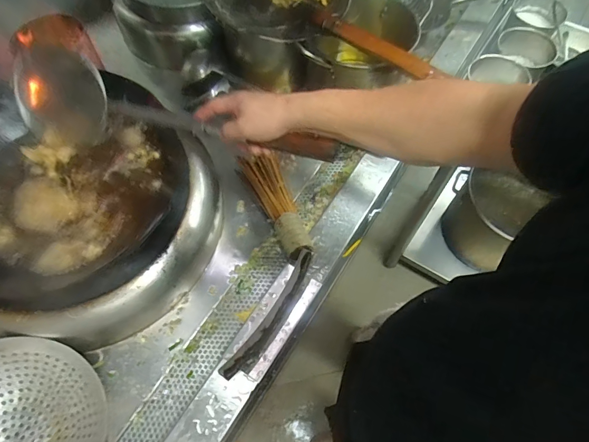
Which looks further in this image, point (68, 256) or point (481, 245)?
point (481, 245)

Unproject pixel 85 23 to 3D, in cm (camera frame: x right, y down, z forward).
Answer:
(-66.6, -63.0, 119.8)

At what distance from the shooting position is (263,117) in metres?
0.483

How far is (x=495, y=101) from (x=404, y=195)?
1306 mm

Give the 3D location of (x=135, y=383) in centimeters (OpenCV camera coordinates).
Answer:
(-28.8, 29.4, 67.9)

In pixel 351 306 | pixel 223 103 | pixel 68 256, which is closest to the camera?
pixel 223 103

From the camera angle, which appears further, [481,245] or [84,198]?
[481,245]

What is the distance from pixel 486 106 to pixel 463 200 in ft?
3.412

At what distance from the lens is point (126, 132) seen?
0.717 metres

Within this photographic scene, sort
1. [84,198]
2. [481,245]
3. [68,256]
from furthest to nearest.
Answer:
[481,245]
[84,198]
[68,256]

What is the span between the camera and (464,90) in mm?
406

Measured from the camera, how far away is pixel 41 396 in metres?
0.638

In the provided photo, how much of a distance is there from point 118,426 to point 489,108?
2.420 feet

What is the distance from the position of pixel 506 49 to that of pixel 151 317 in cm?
96.4

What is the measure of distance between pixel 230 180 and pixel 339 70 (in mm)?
341

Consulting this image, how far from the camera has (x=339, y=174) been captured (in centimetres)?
86.0

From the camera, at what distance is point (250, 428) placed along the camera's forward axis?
1.317 meters

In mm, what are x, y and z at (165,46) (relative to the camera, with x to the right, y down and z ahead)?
(-340, -460, 991)

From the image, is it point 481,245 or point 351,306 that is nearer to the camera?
point 481,245

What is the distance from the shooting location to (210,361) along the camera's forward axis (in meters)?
0.691

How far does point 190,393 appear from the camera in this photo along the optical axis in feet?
2.175

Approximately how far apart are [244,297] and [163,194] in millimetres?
250

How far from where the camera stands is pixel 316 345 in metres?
1.436
